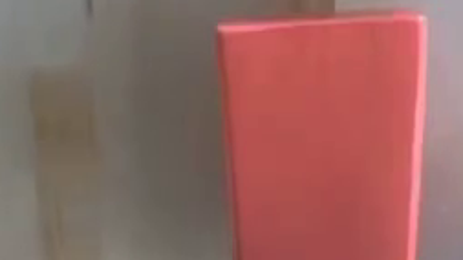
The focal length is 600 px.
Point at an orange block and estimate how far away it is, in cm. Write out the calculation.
Location: (323, 74)
Edge pixels: (233, 205), (417, 196)
Span in pixels = √((417 - 233)² + (205 - 196)²) = 184 px
True span ≈ 2.7 cm
Depth = focal length · true span / span in pixels = 600 · 2.7 / 184 = 8.8 cm
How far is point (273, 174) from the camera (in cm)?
8.7
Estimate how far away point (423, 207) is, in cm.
11.6
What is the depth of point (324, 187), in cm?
8.7
